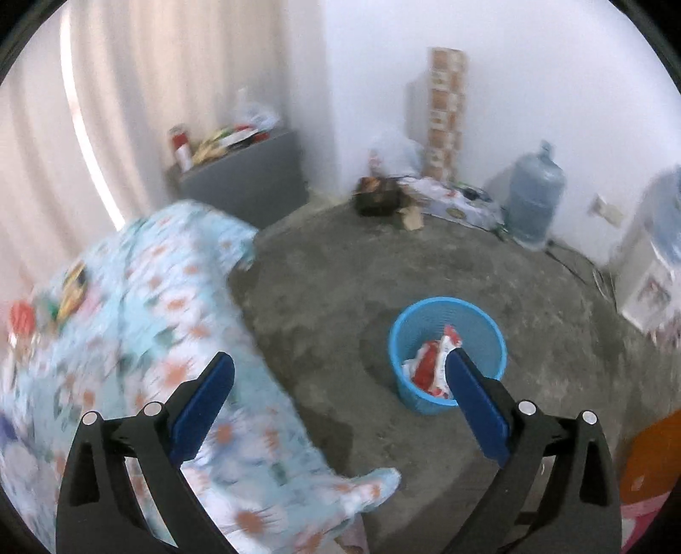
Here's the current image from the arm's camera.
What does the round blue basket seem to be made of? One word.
plastic

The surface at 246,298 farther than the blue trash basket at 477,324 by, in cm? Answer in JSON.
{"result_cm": 37.1}

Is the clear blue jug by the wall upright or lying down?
upright

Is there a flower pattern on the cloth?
Yes, the cloth has a flower pattern.

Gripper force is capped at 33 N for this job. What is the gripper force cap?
33 N

